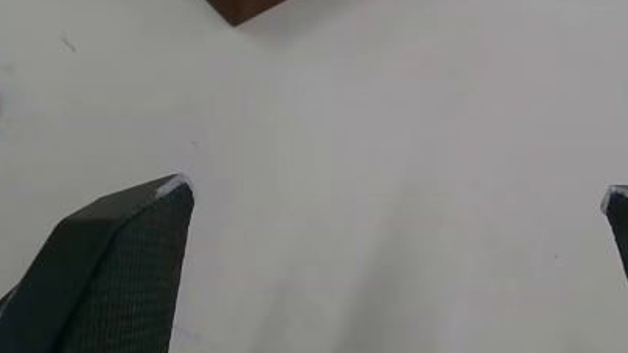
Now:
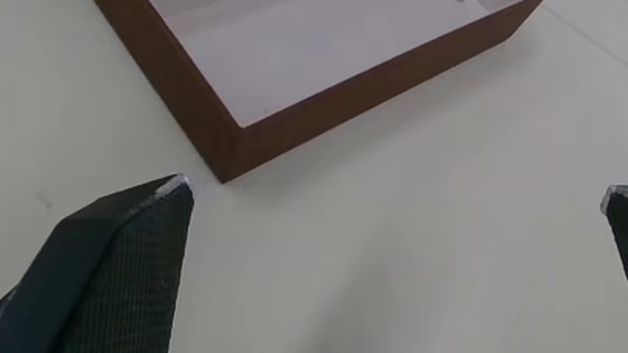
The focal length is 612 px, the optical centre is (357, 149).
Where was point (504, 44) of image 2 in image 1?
out of view
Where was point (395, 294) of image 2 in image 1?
[409, 116]
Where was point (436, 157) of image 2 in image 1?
[428, 1]
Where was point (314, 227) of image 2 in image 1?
[326, 62]
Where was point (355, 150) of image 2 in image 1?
out of view
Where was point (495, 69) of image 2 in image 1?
out of view
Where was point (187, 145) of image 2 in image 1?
out of view
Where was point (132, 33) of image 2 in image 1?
out of view
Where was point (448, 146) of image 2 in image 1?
out of view
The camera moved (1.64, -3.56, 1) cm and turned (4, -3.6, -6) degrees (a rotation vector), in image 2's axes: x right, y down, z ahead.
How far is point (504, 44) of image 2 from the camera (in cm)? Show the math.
Same point in image 1: out of view, so can't triangulate
Depth ≈ 24.1 cm
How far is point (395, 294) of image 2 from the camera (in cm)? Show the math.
Same point in image 1: (409, 116)
Lens distortion: small
With the camera's turn undone = (409, 116) rotated by (-4, 3.6, 6) degrees = (449, 166)
Shift in y = 166 - 294 = -128 px
Pixels from centre = 166 - 149 = 17 px
Depth = (focal length × move down - pixels from centre × move ahead) / shift = (612 × (-3.56) - 17 × 1) / (-128) = (-2178.72 - 17) / (-128) = -2195.72 / (-128) = 17.2 cm
